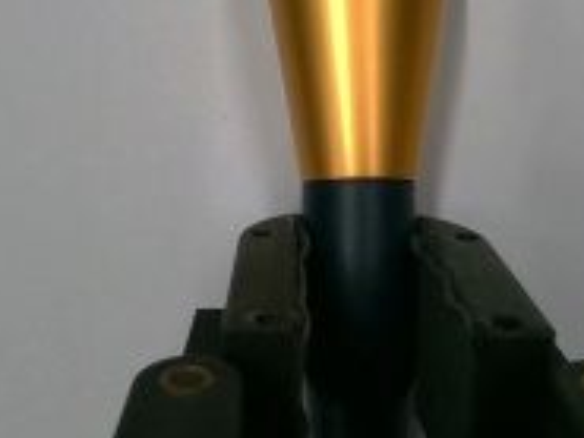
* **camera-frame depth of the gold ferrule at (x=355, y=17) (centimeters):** 8.4
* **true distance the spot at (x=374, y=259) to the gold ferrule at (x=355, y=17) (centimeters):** 3.0
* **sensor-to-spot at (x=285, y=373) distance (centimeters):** 6.9
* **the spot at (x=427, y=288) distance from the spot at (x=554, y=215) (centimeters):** 4.2
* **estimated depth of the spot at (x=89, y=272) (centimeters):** 11.5
